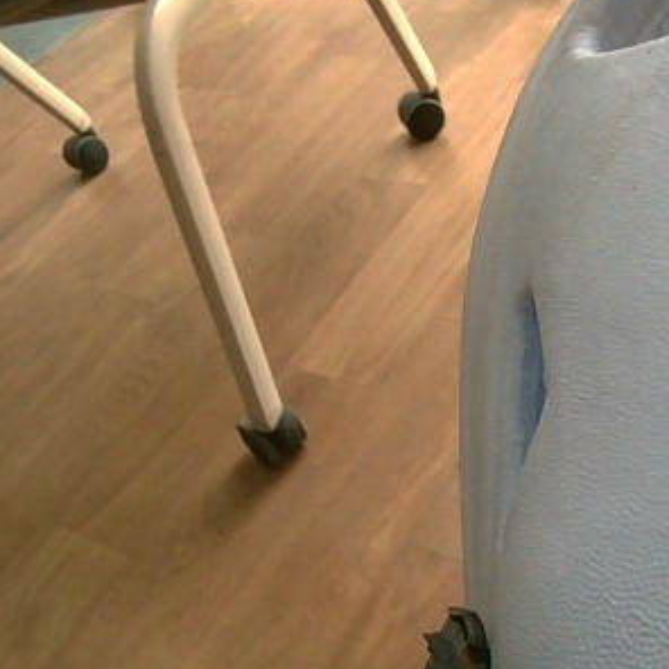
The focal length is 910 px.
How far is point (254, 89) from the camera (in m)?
1.268
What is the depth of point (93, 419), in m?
0.877
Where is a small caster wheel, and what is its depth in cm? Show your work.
Location: (272, 448)
Edges: (252, 449), (301, 425)
Apparent size = √((301 − 252)² + (449 − 425)²) = 55 px
True size ≈ 4.5 cm
Distance from the camera = focal length × true size / apparent size = 910 × 4.5 / 55 = 74.5 cm
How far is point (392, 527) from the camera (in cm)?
69.9
